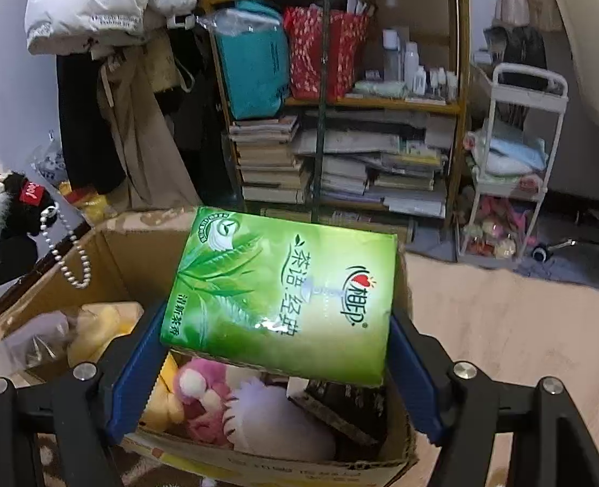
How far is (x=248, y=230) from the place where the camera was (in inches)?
4.44

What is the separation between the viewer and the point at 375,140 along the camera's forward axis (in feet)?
2.959

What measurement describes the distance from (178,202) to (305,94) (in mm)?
547

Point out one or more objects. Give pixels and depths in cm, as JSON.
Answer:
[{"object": "yellow plush", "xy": [99, 325], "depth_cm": 16.8}, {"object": "pink plush", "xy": [203, 401], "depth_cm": 18.6}, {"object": "open cardboard box", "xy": [276, 471], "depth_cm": 11.9}, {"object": "green tissue pack", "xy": [285, 290], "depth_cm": 10.3}]

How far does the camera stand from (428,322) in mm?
288

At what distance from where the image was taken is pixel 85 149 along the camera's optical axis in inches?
31.29

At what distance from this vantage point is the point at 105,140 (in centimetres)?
82.9

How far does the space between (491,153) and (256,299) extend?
0.771m

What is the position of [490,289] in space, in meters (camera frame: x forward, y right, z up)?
(0.311, 0.205, -0.053)

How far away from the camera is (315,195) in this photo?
88.5 cm

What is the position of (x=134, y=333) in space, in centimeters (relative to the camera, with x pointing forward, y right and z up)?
(9.0, -4.9, -2.8)

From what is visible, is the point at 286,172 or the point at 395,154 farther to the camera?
the point at 286,172

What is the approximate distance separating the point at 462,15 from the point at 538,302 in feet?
2.175

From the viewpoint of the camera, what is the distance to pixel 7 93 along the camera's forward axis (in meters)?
0.667

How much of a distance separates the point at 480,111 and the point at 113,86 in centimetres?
104.2

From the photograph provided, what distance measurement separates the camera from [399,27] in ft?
2.432

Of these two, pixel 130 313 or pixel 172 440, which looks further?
pixel 130 313

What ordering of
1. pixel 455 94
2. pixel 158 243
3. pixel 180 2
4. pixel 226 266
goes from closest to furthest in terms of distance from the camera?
pixel 226 266 < pixel 158 243 < pixel 180 2 < pixel 455 94
